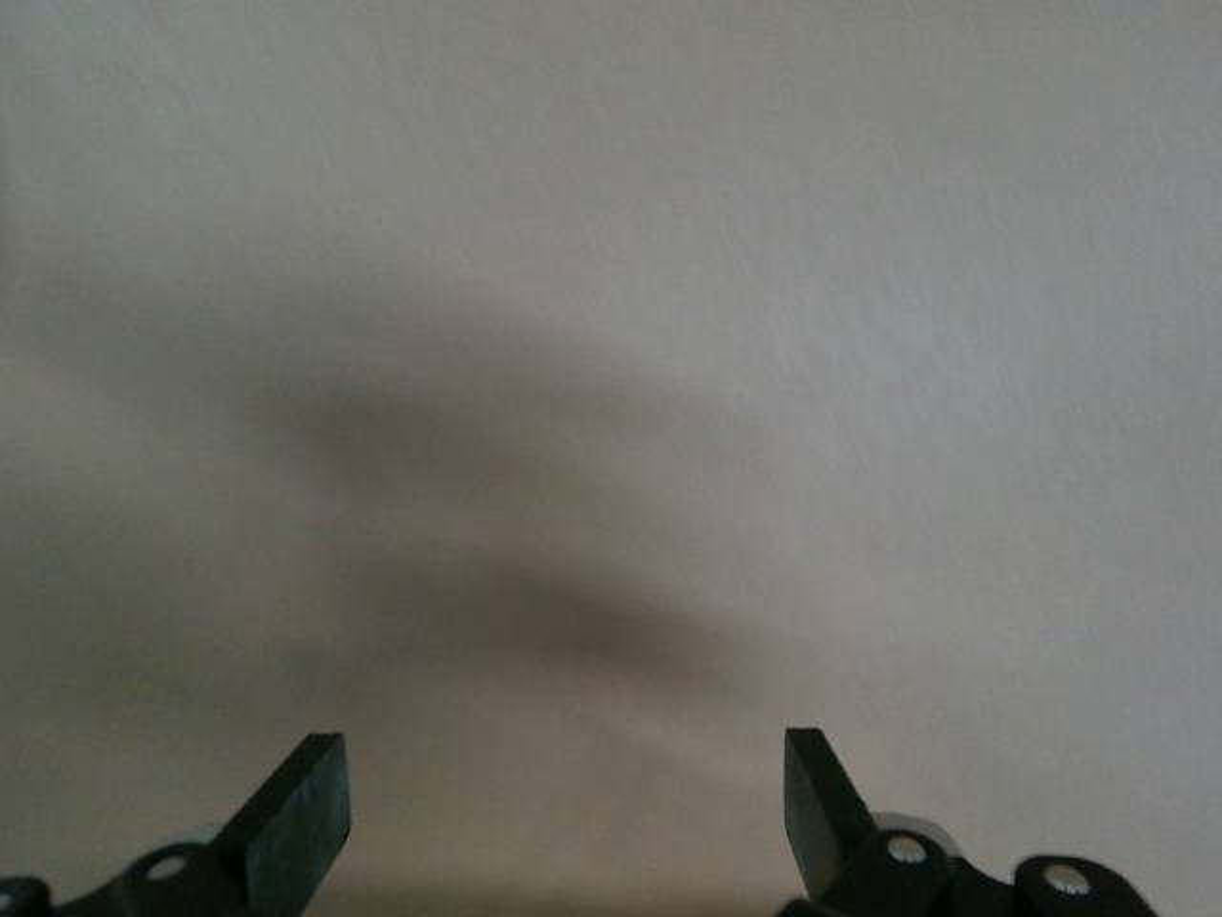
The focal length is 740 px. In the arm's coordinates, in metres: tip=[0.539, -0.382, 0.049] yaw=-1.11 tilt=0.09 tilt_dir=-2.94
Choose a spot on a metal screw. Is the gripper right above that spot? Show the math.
Metal screw: pixel (1062, 877)
Where the gripper would land: (586, 641)
Offset right in the picture: about 0.070 m
Offset up in the picture: about 0.020 m (measured parallel to the ground, though from here the point appears below the landing spot)
Picture right, in the arm's axes = (cos(yaw), sin(yaw)) = (cos(-1.11), sin(-1.11)) = (0.445, -0.896)
Picture up, in the arm's axes = (-sin(yaw), cos(yaw)) = (0.896, 0.445)
Move = offset right * picture right + offset up * picture up = 0.070 * (0.445, -0.896) + 0.020 * (0.896, 0.445) = (0.049, -0.054) m
Target = tip + move = (0.539, -0.382) + (0.049, -0.054) = (0.588, -0.436) m
Length of the move = sqrt(0.049^2 + (-0.054)^2) = 0.073 m
Lined up (within 0.02 m)? 0.073 >= 0.02, so no
